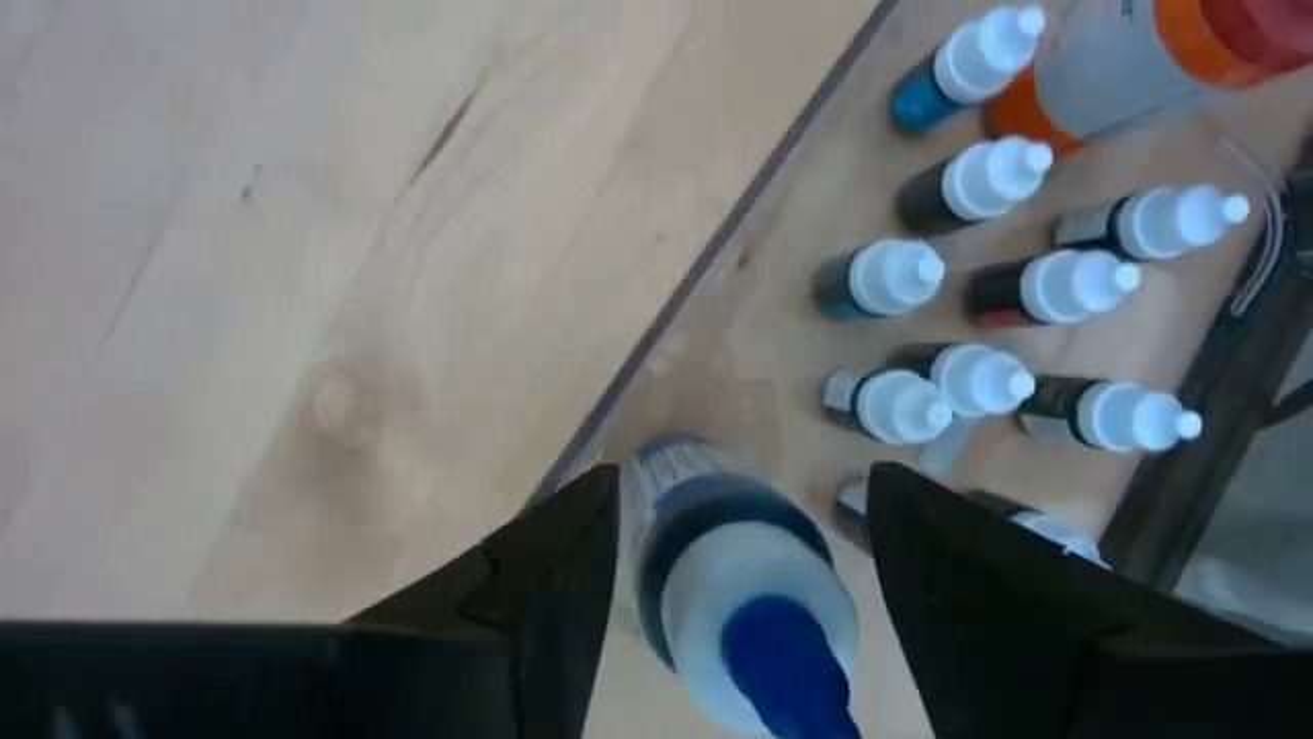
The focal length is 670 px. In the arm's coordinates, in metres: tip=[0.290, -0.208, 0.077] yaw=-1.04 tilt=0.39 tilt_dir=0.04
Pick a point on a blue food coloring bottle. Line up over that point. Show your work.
Blue food coloring bottle: at (731, 596)
Where the gripper would land: (724, 492)
Offset right in the image ≈ -0.005 m
Offset up in the image ≈ -0.010 m
Image right, in the arm's axes = (cos(yaw), sin(yaw)) = (cos(-1.04), sin(-1.04)) = (0.506, -0.862)
Image up, in the arm's axes = (-sin(yaw), cos(yaw)) = (0.862, 0.506)
Move = offset right × image right + offset up × image up = -0.005 × (0.506, -0.862) + (-0.010) × (0.862, 0.506) = (-0.011, -0.001) m
Target = tip + move = (0.290, -0.208) + (-0.011, -0.001) = (0.279, -0.209) m
Distance to move = √((-0.011)² + (-0.001)²) = 0.011 m
Lined up before the move (within 0.02 m)? 0.011 < 0.02, so yes
